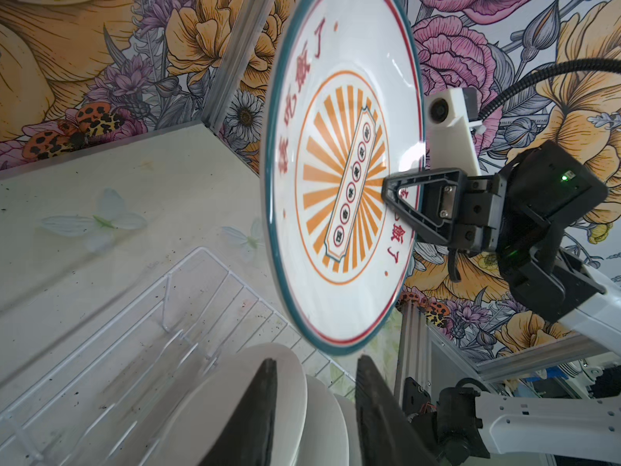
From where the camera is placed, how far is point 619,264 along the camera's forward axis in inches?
20.40

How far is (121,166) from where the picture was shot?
1.547ft

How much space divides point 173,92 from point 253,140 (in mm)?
210

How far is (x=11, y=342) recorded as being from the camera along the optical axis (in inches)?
11.49

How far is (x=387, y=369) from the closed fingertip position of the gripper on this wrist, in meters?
0.55

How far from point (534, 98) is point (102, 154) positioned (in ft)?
2.52

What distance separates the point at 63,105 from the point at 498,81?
70.9cm

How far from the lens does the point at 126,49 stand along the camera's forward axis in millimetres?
403

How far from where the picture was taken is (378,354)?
57.8 cm

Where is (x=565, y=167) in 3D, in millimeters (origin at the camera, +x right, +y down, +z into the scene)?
(239, -57, 236)

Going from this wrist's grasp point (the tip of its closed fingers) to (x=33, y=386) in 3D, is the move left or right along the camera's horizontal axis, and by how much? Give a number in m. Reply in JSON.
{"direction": "left", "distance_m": 0.287}

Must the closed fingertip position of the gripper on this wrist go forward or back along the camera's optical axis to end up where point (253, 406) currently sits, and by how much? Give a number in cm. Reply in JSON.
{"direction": "back", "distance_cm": 2.2}

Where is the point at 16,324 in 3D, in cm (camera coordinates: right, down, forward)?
(-32.2, 9.4, 30.0)

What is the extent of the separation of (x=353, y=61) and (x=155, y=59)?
0.47 metres

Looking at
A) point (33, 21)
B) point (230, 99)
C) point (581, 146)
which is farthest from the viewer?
point (230, 99)

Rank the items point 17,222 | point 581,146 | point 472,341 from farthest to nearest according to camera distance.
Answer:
point 472,341 > point 581,146 > point 17,222

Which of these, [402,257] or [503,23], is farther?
[503,23]

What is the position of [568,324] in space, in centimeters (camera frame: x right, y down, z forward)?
(28.0, 9.3, 27.9)

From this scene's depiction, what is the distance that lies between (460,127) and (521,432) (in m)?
0.41

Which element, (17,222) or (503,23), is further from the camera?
(503,23)

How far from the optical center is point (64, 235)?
1.209ft

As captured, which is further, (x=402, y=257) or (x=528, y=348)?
(x=528, y=348)

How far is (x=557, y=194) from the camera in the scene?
0.25 meters

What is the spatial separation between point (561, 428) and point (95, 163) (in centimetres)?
78.8

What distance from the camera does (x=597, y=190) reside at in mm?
235

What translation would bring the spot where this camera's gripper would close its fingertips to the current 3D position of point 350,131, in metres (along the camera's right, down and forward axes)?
(0.022, -0.106, 0.060)

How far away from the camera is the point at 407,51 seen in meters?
0.18
